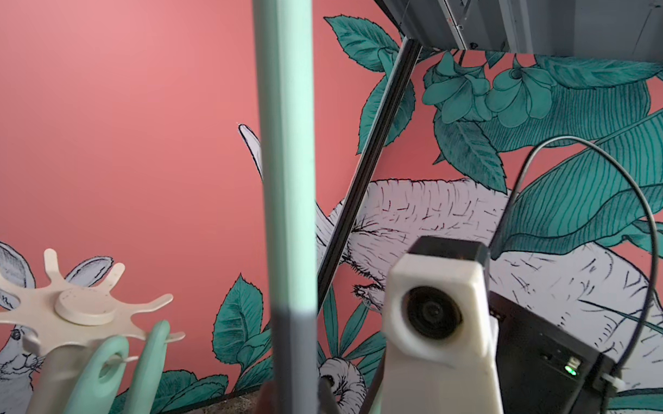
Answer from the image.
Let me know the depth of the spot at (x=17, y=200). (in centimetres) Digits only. 42.5
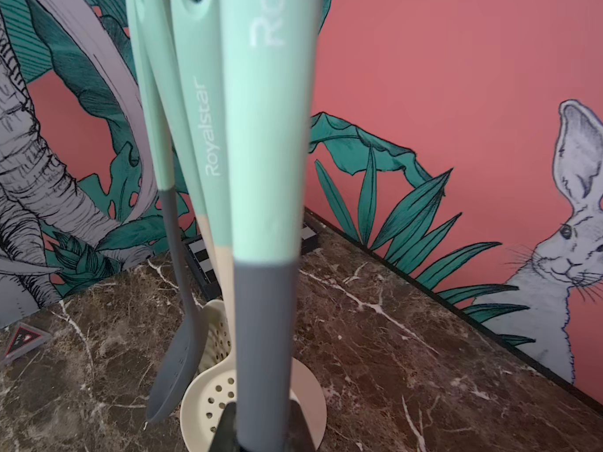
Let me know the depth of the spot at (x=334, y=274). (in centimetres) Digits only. 55.1
